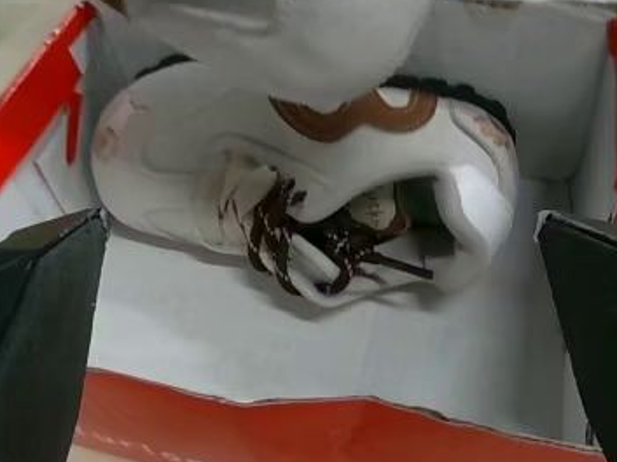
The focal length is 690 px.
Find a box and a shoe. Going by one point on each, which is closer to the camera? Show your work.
Box: at (413, 413), depth: about 13.0 cm
Shoe: at (385, 191), depth: about 22.0 cm
Compare the depths: 13.0 < 22.0
Closer to the camera: box
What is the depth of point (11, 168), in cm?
24.1
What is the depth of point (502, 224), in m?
0.21
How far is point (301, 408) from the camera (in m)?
0.14
